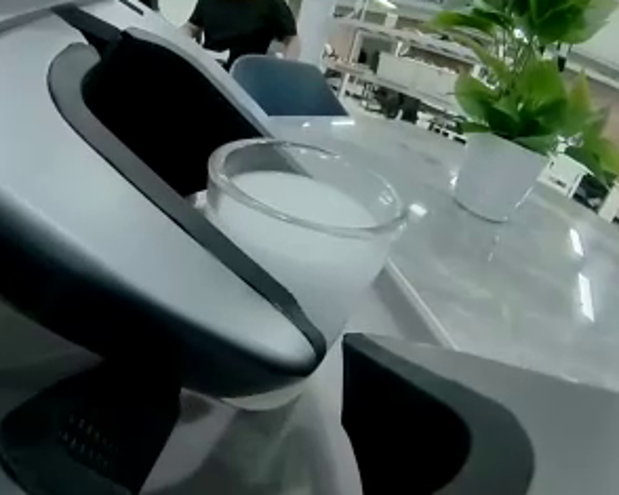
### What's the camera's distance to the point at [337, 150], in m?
The point at [337, 150] sits about 0.446 meters away.

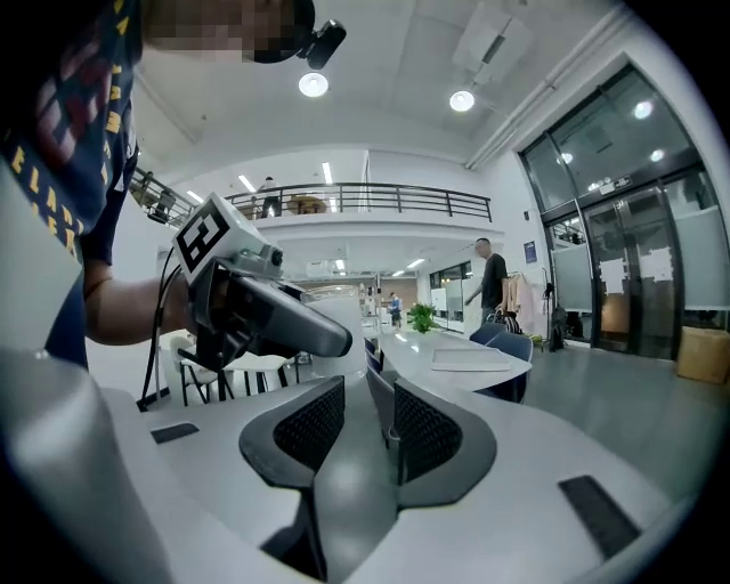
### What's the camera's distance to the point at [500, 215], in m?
The point at [500, 215] sits about 3.545 meters away.

